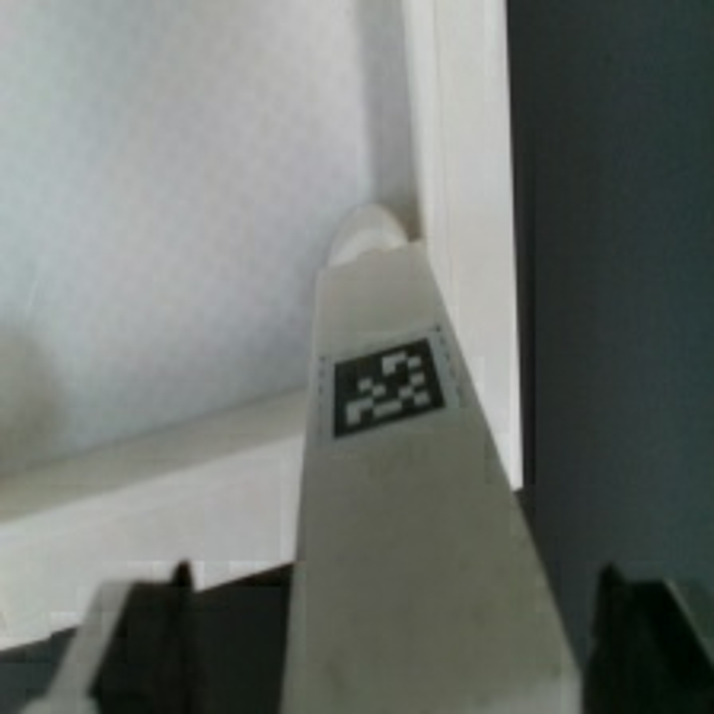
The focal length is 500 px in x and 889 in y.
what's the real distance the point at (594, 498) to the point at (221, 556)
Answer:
The point at (594, 498) and the point at (221, 556) sit about 152 millimeters from each other.
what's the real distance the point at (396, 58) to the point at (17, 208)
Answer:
The point at (396, 58) and the point at (17, 208) sit about 138 millimeters from each other.
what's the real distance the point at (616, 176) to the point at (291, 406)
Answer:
The point at (616, 176) and the point at (291, 406) sit about 130 millimeters from each other.
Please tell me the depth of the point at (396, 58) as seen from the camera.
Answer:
In camera coordinates, the point at (396, 58) has a depth of 174 millimeters.
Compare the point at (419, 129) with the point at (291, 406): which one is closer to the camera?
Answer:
Of the point at (419, 129) and the point at (291, 406), the camera is closer to the point at (419, 129).
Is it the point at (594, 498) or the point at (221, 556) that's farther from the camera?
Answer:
As for the point at (594, 498) and the point at (221, 556), the farther away is the point at (594, 498).
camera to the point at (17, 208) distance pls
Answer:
From where the picture was taken, the point at (17, 208) is about 180 millimeters away.
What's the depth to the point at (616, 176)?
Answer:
The image puts the point at (616, 176) at a depth of 188 millimeters.
